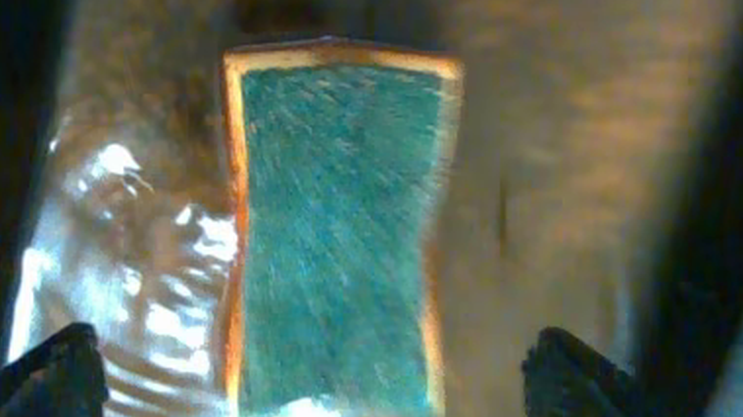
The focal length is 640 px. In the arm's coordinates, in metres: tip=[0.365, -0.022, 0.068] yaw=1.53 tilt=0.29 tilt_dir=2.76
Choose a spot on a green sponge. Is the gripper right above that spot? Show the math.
Green sponge: pixel (336, 222)
Spot straight below the gripper: (291, 240)
Offset right in the picture ~ 0.010 m
Offset up in the picture ~ 0.004 m
Picture right, in the arm's axes = (cos(yaw), sin(yaw)) = (cos(1.53), sin(1.53)) = (0.041, 0.999)
Picture up, in the arm's axes = (-sin(yaw), cos(yaw)) = (-0.999, 0.041)
Move = offset right * picture right + offset up * picture up = 0.010 * (0.041, 0.999) + 0.004 * (-0.999, 0.041) = (-0.004, 0.010) m
New position = tip + move = (0.365, -0.022) + (-0.004, 0.010) = (0.361, -0.012) m
Length of the move = sqrt((-0.004)**2 + 0.010**2) = 0.011 m
Lined up (within 0.02 m)? 0.011 < 0.02, so yes
